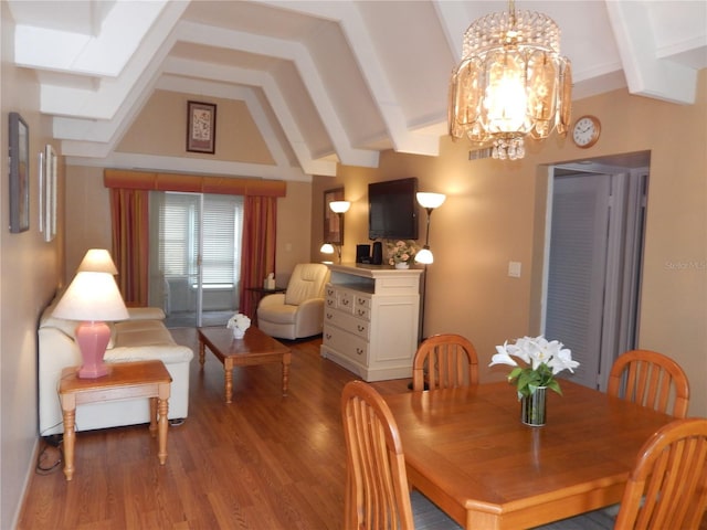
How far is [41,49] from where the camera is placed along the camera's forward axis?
96.7 inches

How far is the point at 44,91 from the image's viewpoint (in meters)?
3.32

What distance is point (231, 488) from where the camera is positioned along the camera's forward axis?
9.05 feet

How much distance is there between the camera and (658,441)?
132 cm

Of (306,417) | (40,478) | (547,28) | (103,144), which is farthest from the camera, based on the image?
(103,144)

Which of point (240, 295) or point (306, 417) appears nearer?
point (306, 417)

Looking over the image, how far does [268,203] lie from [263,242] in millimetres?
588

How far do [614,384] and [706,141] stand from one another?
4.42 feet

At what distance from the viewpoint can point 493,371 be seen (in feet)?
13.0

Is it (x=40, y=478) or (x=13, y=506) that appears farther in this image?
(x=40, y=478)

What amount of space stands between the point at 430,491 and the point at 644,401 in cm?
140

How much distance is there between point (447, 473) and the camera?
1.52m

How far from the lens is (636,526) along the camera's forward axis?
1.41m

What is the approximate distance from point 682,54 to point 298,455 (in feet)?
9.86

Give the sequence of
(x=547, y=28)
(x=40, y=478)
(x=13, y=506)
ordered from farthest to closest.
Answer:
(x=40, y=478)
(x=13, y=506)
(x=547, y=28)

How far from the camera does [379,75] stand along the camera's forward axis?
443 cm

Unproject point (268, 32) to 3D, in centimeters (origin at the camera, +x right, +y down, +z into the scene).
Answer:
(-83, -229, 503)

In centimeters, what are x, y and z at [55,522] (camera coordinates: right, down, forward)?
(-138, 120, 238)

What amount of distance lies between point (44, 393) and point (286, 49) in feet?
12.6

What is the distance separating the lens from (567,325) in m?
4.59

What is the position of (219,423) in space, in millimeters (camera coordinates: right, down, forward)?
(-966, 1140, 3680)

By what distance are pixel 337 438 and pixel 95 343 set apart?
164cm

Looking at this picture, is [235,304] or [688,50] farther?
[235,304]
